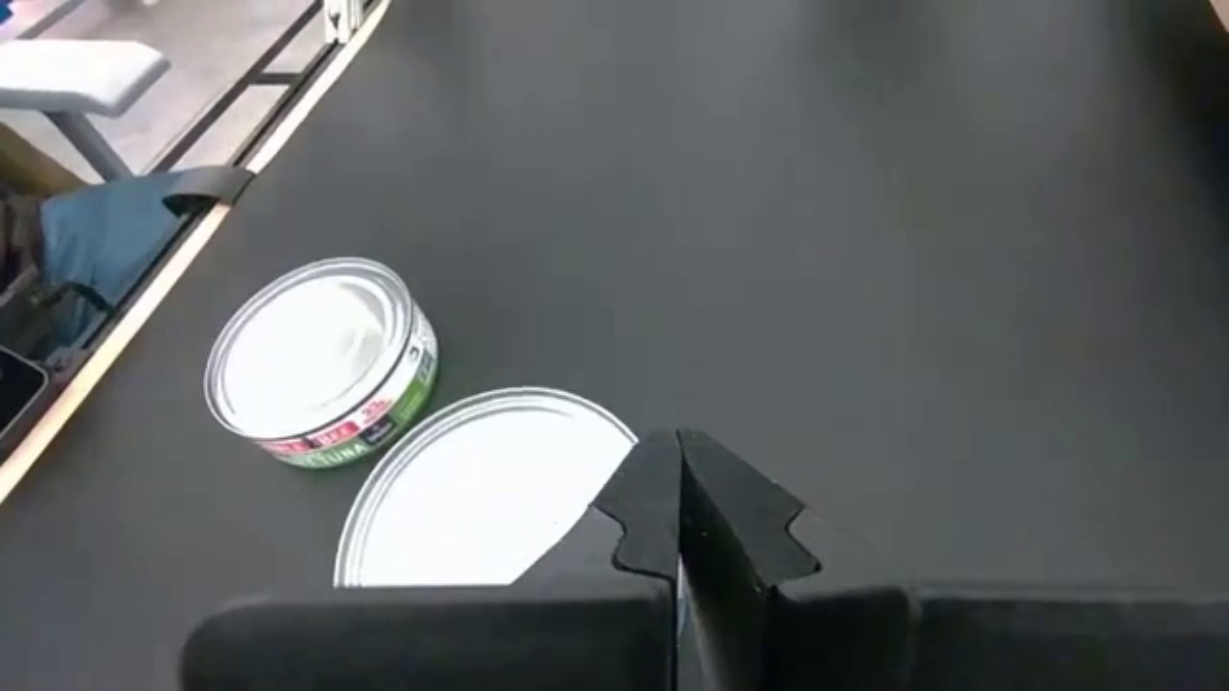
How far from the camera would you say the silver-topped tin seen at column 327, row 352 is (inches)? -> 9.5
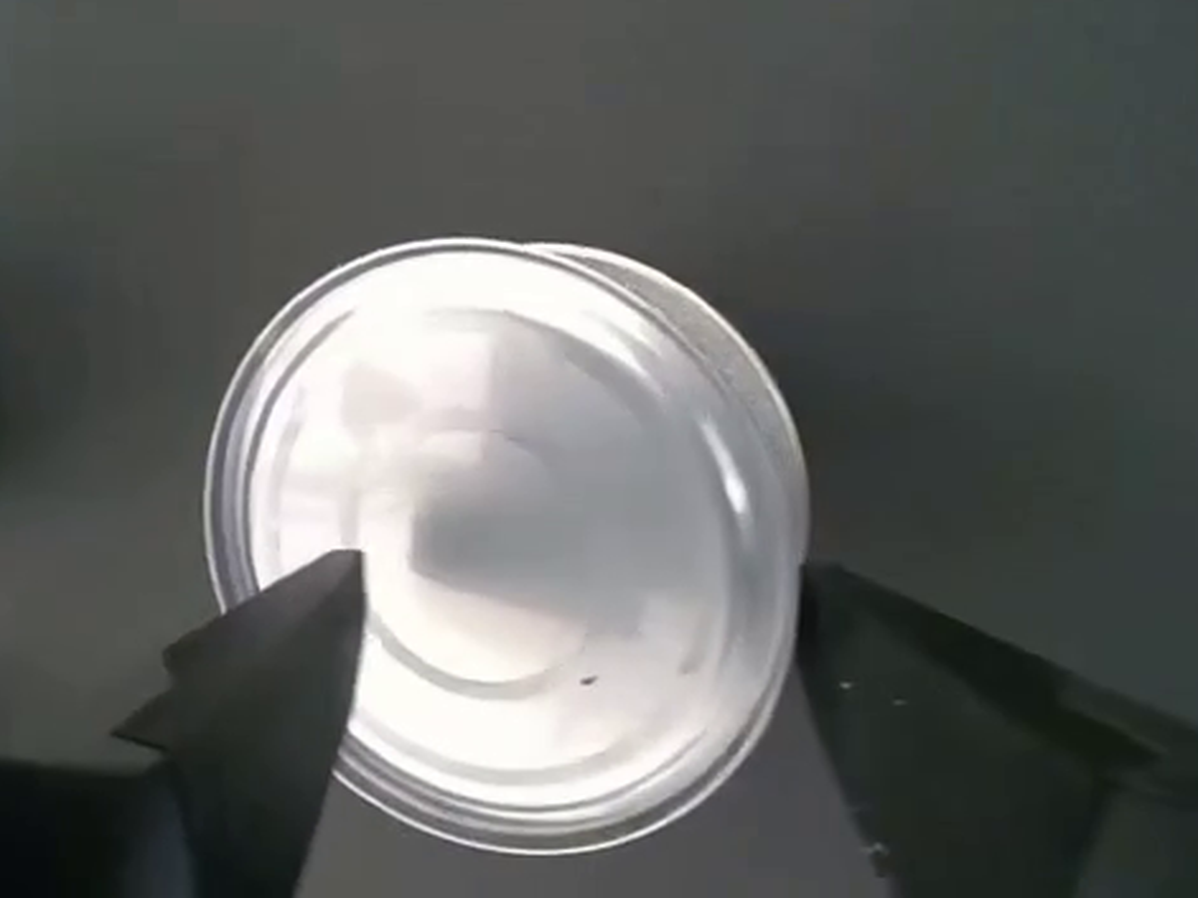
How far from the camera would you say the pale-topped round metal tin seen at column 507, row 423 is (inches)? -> 4.1
